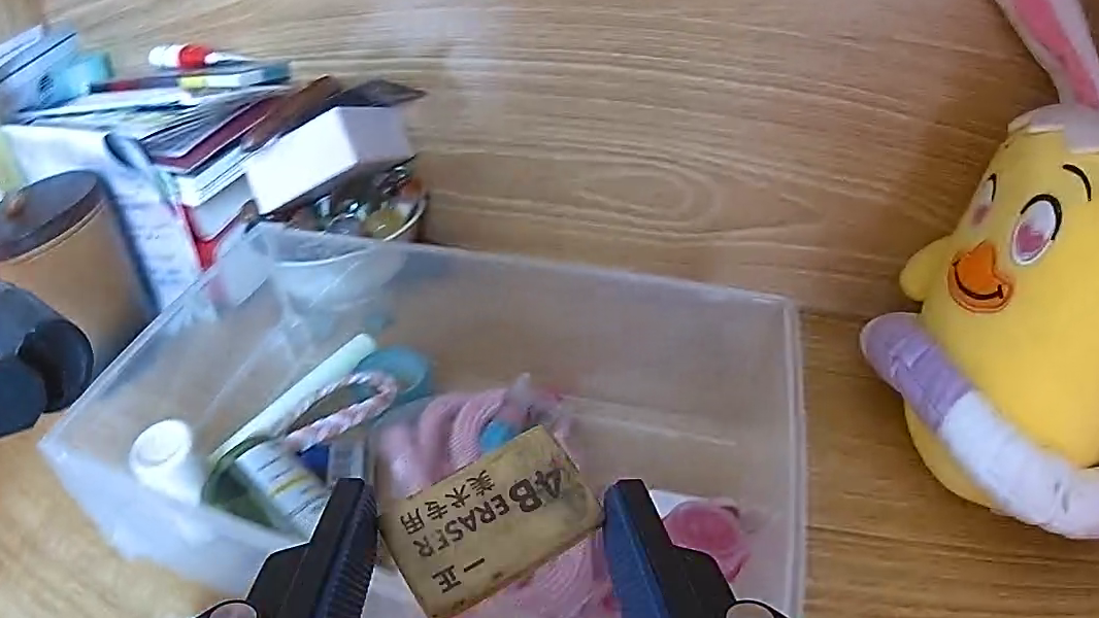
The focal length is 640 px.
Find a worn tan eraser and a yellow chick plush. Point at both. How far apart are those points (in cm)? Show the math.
Worn tan eraser: at (517, 506), depth ≈ 12.0 cm
Yellow chick plush: at (1014, 385), depth ≈ 17.1 cm
Offset in the image plane ≈ 18.6 cm
Depth offset = 17.1 - 12.0 = 5.1 cm
Straight-line distance = √(offset in the image plane² + depth offset²) = √(18.6² + 5.1²) = 19.3 cm
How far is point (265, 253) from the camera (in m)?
0.312
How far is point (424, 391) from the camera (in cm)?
29.6
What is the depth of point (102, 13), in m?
0.390
